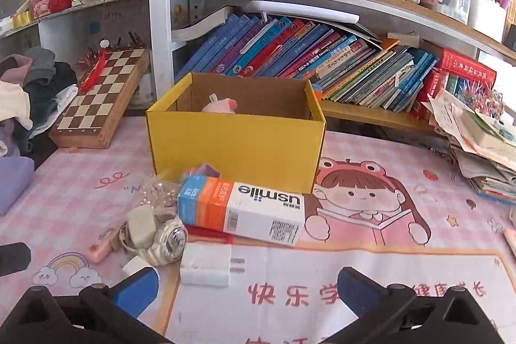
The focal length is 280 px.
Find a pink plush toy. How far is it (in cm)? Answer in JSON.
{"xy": [219, 105], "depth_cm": 47.2}
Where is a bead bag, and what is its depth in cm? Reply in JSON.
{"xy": [157, 192], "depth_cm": 37.2}
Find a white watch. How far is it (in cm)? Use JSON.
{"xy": [165, 240], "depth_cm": 28.1}
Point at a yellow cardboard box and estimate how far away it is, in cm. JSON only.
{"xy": [237, 145], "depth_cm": 36.5}
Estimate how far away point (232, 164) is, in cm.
38.4
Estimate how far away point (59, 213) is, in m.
0.358
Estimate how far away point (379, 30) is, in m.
0.639
